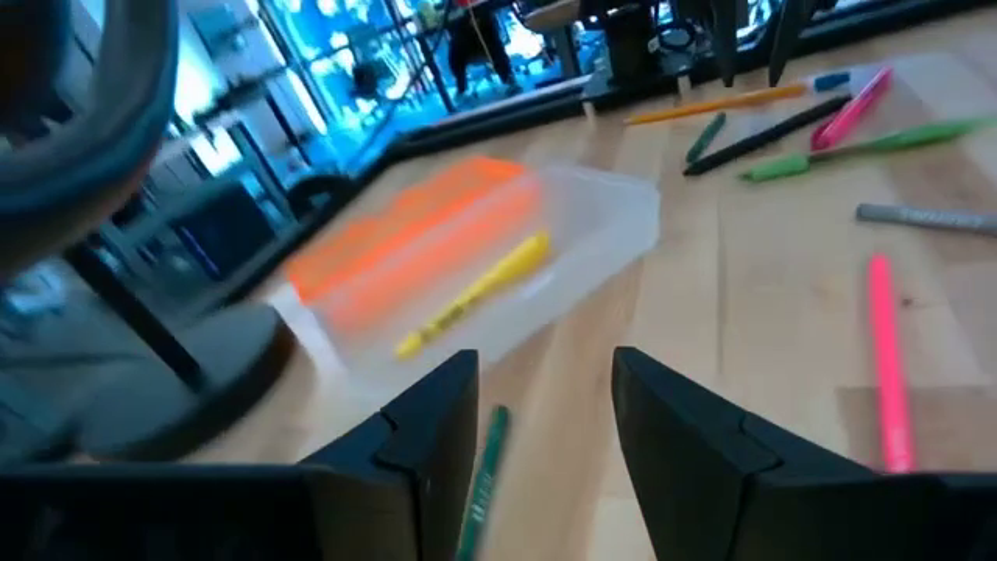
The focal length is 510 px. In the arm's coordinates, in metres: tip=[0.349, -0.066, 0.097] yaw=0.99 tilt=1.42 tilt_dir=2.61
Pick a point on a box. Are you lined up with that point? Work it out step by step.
Box: at (469, 265)
Going straight down, the gripper lands: below the image
Error right in the image: about -0.067 m
Error up in the image: about 0.257 m
Image right, in the arm's axes = (cos(yaw), sin(yaw)) = (cos(0.99), sin(0.99)) = (0.549, 0.836)
Image up, in the arm's axes = (-sin(yaw), cos(yaw)) = (-0.836, 0.549)
Move = error right * image right + error up * image up = -0.067 * (0.549, 0.836) + 0.257 * (-0.836, 0.549) = (-0.252, 0.085) m
Goal = tip + move = (0.349, -0.066) + (-0.252, 0.085) = (0.097, 0.019) m
Length of the move = sqrt((-0.252)^2 + 0.085^2) = 0.266 m
Lined up (within 0.02 m)? 0.266 >= 0.02, so no
